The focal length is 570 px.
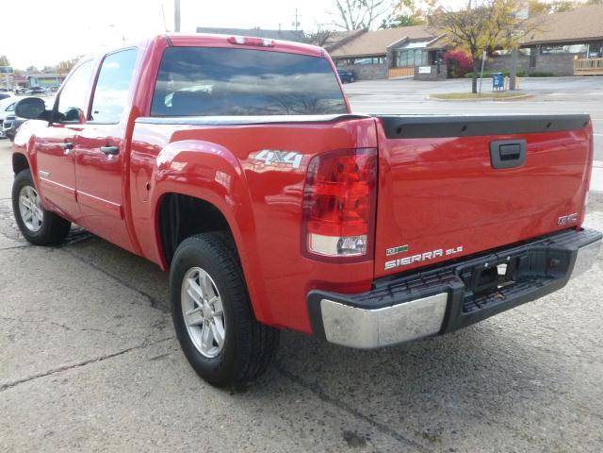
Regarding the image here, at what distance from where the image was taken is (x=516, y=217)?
2902 mm

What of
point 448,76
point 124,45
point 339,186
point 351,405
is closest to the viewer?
point 339,186

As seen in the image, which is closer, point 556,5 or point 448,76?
point 448,76

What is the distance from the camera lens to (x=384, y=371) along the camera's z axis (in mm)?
3287

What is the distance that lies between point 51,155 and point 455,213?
11.9 feet

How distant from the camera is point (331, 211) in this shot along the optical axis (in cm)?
231

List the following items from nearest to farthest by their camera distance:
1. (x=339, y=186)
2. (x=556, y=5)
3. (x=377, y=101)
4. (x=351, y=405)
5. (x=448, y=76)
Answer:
(x=339, y=186) < (x=351, y=405) < (x=377, y=101) < (x=448, y=76) < (x=556, y=5)

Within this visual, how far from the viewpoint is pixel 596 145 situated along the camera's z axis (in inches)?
447

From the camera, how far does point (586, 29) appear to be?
4378 cm

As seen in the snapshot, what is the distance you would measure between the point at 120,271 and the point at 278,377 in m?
2.40

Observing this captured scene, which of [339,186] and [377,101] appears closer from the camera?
[339,186]

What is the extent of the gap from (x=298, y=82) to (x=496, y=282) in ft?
7.14

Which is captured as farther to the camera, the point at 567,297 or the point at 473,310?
the point at 567,297

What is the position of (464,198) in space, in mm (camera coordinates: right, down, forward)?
(747, -128, 2635)

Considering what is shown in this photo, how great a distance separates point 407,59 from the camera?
55.3 meters

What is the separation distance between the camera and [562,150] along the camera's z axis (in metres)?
3.04

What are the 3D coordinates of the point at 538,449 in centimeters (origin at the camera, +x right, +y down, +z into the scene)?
(106, 100, 256)

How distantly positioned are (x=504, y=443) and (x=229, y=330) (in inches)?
54.4

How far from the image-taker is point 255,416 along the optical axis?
2848 millimetres

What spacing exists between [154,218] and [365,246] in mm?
1538

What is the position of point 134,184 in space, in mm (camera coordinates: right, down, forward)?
(-1042, -261, 3570)

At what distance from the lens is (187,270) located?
3.16 meters

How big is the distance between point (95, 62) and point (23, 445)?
3039 millimetres
